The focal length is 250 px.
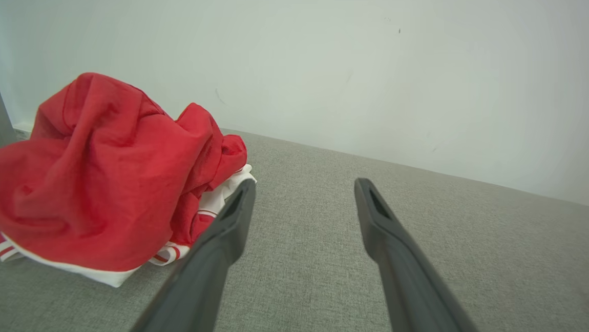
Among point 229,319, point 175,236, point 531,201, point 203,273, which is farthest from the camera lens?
point 531,201

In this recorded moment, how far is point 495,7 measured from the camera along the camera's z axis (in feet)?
1.553

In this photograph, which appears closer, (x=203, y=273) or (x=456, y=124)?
(x=203, y=273)

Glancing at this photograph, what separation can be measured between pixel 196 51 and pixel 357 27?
0.365 m

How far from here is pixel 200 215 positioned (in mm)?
233

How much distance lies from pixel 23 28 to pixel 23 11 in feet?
0.140

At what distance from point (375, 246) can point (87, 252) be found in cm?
17.5

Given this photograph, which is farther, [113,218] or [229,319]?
[229,319]

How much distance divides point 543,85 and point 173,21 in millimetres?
842

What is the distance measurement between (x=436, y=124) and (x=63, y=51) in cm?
93.9

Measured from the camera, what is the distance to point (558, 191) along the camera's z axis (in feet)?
2.038

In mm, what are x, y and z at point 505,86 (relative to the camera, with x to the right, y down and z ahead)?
(474, -177, 534)

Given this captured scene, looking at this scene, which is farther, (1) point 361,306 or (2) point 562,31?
(2) point 562,31

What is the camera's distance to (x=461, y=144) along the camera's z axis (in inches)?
23.66

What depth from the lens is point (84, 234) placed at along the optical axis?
15.9cm

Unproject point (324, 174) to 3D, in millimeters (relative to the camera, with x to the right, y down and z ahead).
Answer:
(44, 12, 368)

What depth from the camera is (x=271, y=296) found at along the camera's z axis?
7.89 inches

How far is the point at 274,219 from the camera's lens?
268mm

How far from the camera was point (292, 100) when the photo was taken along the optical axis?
596 millimetres

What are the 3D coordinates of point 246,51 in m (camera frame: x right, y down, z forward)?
(-0.109, -0.259, 0.563)

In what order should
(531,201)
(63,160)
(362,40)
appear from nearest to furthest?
(63,160)
(531,201)
(362,40)

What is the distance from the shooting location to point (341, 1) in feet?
1.651

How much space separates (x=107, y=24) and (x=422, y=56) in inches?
28.39
